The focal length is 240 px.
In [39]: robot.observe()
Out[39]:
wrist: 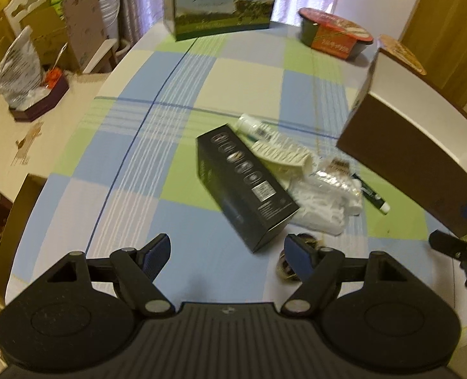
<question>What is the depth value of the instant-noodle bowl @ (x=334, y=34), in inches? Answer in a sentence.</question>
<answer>From the viewpoint of this photo, the instant-noodle bowl @ (x=334, y=34) is 17.5 inches away.</answer>
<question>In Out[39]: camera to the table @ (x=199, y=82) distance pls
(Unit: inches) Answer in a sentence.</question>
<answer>In camera coordinates, the table @ (x=199, y=82) has a depth of 16.1 inches.</answer>
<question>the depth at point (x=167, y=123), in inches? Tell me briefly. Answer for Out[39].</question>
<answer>The depth of point (x=167, y=123) is 14.0 inches.</answer>
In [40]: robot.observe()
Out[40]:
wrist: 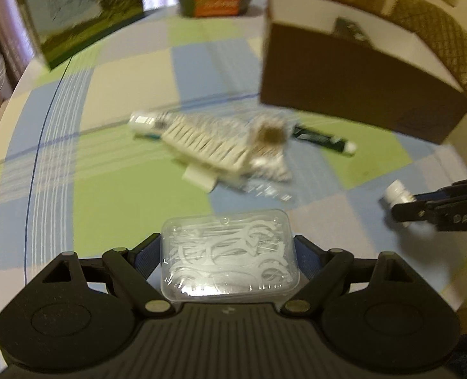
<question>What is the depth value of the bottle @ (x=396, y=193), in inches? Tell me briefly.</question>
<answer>The depth of the bottle @ (x=396, y=193) is 8.1 inches.</answer>
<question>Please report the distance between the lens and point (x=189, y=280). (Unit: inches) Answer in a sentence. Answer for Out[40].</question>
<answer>By my estimate, point (x=189, y=280) is 4.9 inches from the camera.</answer>
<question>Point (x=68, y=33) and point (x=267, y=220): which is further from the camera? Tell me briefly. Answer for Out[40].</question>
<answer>For point (x=68, y=33) versus point (x=267, y=220), the deeper object is point (x=68, y=33).</answer>
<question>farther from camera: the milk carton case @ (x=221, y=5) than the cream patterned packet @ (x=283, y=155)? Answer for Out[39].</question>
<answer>yes</answer>
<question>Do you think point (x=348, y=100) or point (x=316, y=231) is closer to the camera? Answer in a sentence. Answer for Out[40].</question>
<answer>When point (x=348, y=100) and point (x=316, y=231) are compared by distance to the camera, the closer is point (x=316, y=231).</answer>
